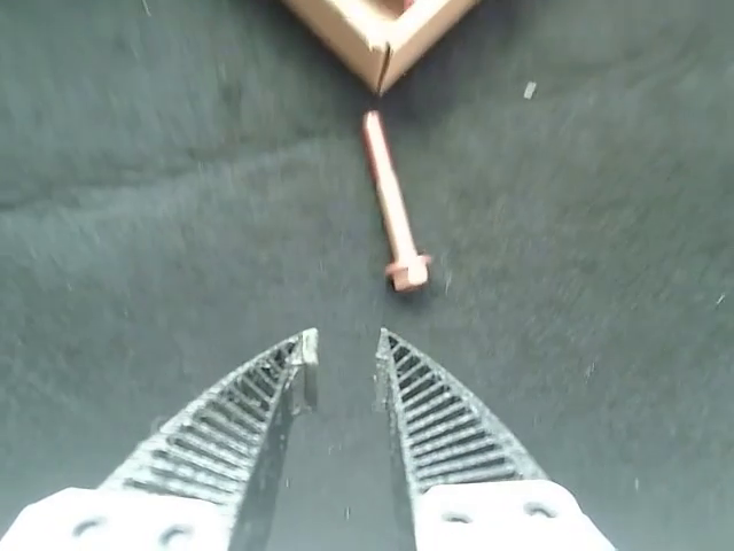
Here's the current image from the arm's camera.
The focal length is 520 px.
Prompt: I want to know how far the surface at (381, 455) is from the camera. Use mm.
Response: 208 mm.

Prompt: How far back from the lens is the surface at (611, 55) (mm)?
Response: 236 mm.

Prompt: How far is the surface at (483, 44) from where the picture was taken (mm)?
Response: 232 mm.

